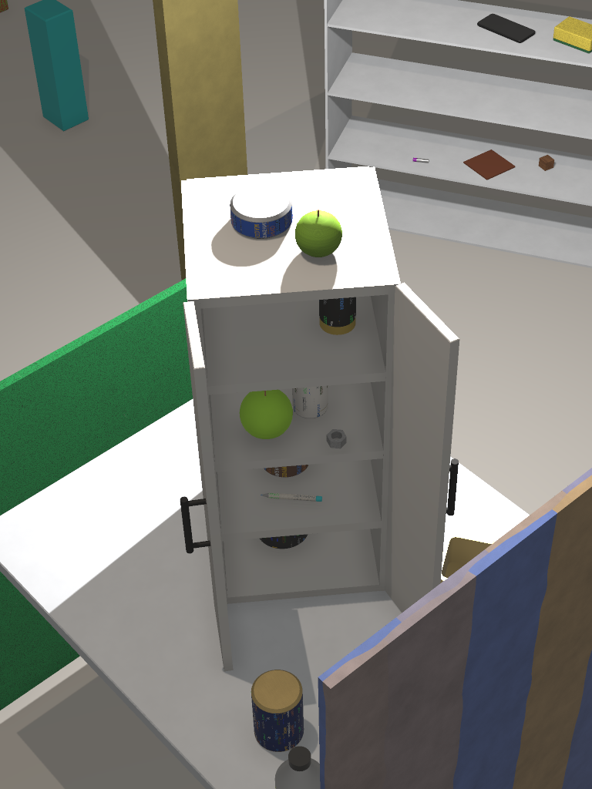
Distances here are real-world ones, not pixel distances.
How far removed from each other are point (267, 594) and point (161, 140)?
247.4 cm

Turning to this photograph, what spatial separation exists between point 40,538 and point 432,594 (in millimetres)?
985

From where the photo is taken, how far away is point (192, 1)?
2990 millimetres

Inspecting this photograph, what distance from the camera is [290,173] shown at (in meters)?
2.01

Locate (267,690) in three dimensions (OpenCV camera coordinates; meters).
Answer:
(-0.041, 0.425, 2.009)

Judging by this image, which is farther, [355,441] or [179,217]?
[179,217]

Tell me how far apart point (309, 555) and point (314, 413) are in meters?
0.33

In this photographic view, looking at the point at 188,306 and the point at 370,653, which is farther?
the point at 188,306

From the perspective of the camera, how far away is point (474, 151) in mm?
3966

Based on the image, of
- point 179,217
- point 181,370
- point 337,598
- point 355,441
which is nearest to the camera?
point 355,441

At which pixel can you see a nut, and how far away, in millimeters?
(336, 435), 2058 millimeters

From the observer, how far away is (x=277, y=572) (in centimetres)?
228.1

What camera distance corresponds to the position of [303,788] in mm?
1854

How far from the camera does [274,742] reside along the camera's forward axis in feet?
6.69

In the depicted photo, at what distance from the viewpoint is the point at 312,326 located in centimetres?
200.5

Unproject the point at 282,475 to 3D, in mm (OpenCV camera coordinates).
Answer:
(-21, 128, 2210)

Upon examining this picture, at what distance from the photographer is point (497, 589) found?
1654mm

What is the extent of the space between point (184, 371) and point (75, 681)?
0.73 m
